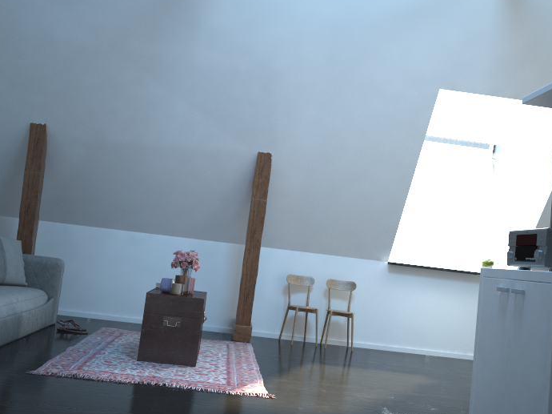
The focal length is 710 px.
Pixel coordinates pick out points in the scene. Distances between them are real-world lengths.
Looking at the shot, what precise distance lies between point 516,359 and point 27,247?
17.0 ft

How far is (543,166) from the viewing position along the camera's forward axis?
294 inches

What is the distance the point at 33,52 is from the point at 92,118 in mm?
818

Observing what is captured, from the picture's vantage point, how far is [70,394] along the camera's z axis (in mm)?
3874

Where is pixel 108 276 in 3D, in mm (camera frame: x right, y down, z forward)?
(-1779, 735, 7615)

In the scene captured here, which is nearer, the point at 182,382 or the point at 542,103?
the point at 542,103

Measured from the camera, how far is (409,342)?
7809mm

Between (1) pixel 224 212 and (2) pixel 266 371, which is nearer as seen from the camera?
(2) pixel 266 371

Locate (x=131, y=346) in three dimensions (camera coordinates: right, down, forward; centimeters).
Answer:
(-118, 113, 589)

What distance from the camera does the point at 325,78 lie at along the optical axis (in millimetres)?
6528

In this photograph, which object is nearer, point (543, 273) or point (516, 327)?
point (543, 273)

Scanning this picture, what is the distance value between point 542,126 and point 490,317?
4.63 m

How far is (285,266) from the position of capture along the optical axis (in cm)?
776

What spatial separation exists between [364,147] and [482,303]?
11.4ft

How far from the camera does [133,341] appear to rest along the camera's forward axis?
6.16 m

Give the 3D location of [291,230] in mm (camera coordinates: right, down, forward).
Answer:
(167, 246, 7611)

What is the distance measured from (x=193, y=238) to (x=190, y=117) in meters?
1.50

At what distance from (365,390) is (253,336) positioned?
2.68 metres

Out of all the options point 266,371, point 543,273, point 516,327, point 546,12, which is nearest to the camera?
point 543,273

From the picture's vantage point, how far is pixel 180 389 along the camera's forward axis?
4344 millimetres

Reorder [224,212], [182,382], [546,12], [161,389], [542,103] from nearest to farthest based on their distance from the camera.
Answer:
[542,103] < [161,389] < [182,382] < [546,12] < [224,212]

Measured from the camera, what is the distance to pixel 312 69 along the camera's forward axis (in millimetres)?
6477

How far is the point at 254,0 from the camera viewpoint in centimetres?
610
